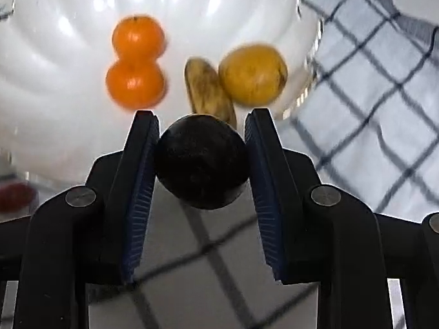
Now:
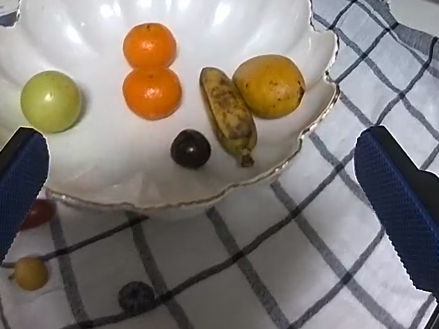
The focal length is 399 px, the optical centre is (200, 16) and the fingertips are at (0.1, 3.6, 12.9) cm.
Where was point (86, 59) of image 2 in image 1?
[78, 51]
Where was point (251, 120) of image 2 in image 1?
[231, 108]
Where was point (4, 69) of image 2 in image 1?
out of view
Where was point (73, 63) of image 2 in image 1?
[65, 56]
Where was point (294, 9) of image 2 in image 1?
out of view
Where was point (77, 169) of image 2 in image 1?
[57, 156]
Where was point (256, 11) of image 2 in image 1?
[247, 2]
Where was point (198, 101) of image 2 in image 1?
[183, 91]
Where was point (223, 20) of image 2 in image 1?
[215, 11]
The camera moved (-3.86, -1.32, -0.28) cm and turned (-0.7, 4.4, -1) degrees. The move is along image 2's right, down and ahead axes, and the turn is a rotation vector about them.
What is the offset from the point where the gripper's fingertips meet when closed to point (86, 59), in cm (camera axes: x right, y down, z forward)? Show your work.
In image 1: (78, 51)
Lens distortion: small
Without the rotation = (78, 51) rotated by (0.7, -4.4, 1) degrees = (43, 45)
Disparity in x = 43 - 86 = -43 px
Pixels from centre = 43 - 200 = -157 px
Depth = (focal length · move right - pixels from centre · move ahead) / disparity = (399 · (-3.86) - (-157) · (-0.28)) / (-43) = (-1540.14 - 43.96) / (-43) = -1584.1 / (-43) = 36.8 cm
Right of the camera ≈ -10.8 cm
Down from the camera ≈ 4.1 cm
Offset = (right, down, depth) - fingertips = (-10.8, 4.1, 36.8) - (0.1, 3.6, 12.9) = (-10.9, 0.5, 23.9) cm
Between the fingers? no
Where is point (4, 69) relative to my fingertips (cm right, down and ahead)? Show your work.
In image 1: out of view, so can't triangulate
Estimated depth ≈ 30.2 cm
Right of the camera ≈ -16.4 cm
Down from the camera ≈ 4.4 cm
Offset = (right, down, depth) - fingertips = (-16.4, 4.4, 30.2) - (0.1, 3.6, 12.9) = (-16.5, 0.8, 17.3) cm
Between the fingers? no
